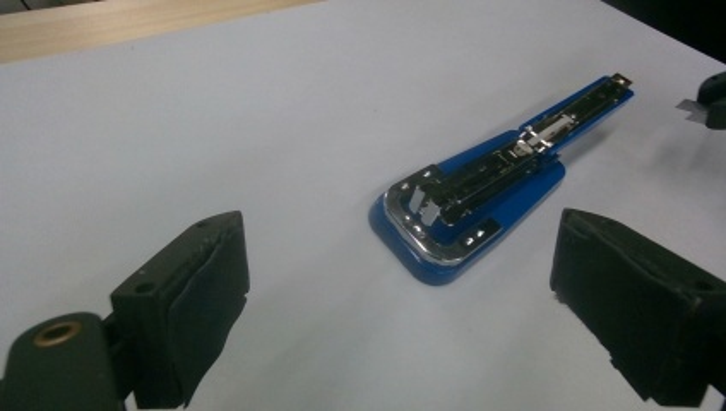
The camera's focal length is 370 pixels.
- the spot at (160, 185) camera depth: 190 millimetres
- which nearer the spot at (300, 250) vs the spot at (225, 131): the spot at (300, 250)
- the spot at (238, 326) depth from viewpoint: 155 millimetres
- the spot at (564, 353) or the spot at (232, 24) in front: the spot at (564, 353)
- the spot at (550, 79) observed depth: 324 millimetres
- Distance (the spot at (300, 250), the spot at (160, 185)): 81 millimetres
